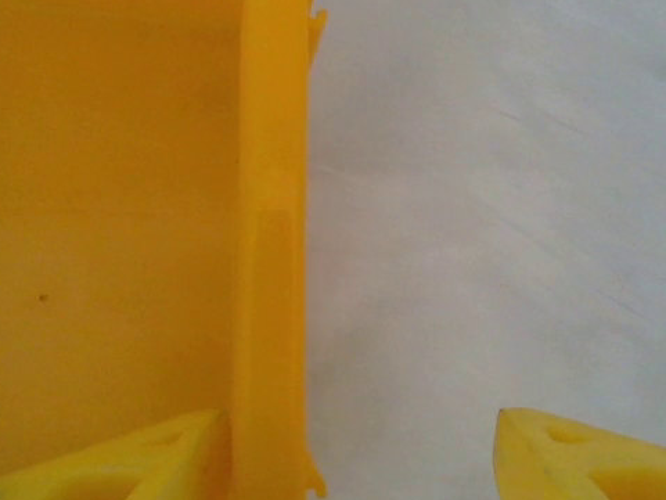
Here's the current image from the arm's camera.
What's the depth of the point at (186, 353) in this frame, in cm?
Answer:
14.6 cm
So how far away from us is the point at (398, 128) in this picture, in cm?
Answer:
16.4 cm
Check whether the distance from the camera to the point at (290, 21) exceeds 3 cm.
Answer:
yep
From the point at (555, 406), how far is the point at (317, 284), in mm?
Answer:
84 mm
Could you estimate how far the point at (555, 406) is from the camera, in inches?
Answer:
6.6 in
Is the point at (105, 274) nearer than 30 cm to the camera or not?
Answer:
yep
